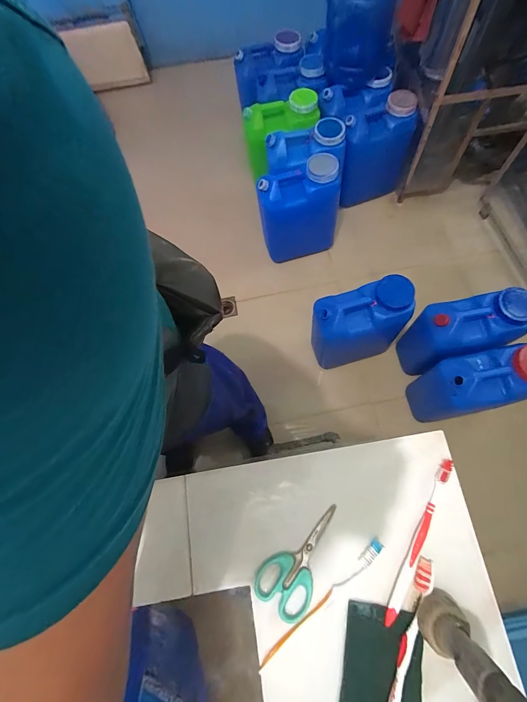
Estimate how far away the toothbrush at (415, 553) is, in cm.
34.7
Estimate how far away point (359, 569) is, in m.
0.329
